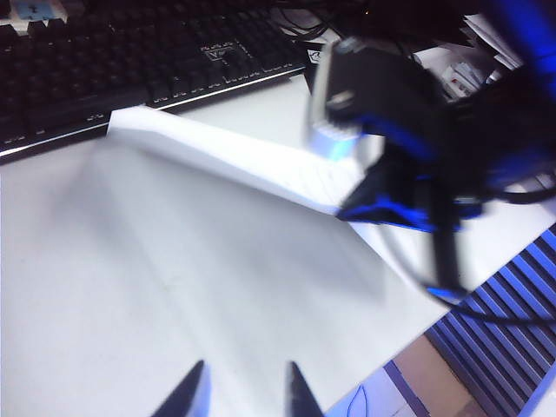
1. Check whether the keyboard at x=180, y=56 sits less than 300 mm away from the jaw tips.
no
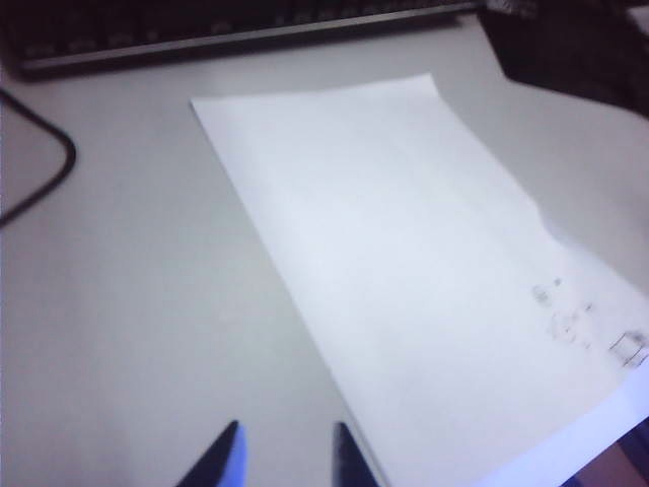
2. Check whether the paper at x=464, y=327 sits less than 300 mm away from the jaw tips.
yes
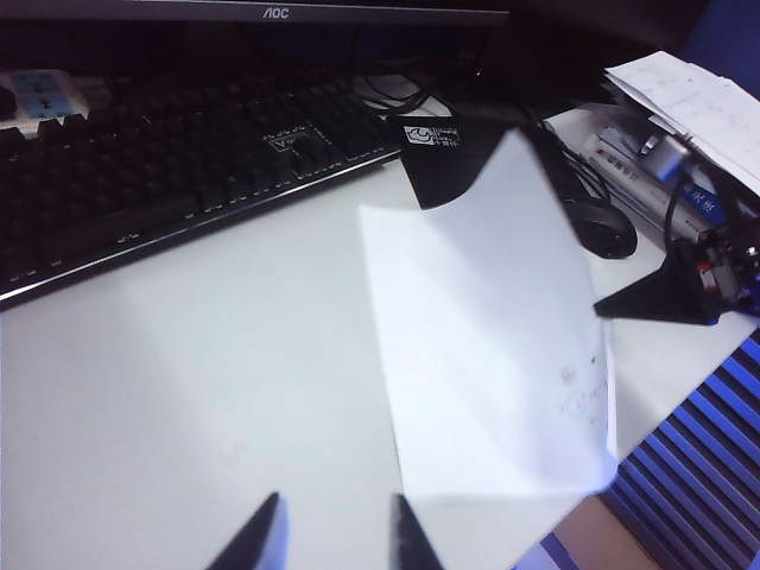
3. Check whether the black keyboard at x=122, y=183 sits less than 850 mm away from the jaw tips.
yes
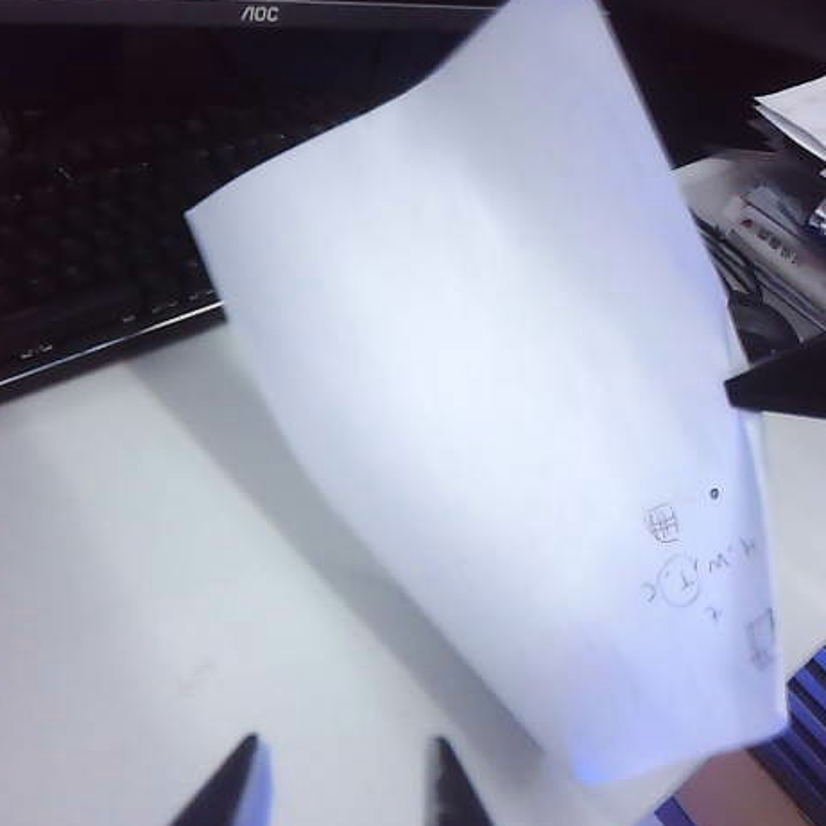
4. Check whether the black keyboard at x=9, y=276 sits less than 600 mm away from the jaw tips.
yes
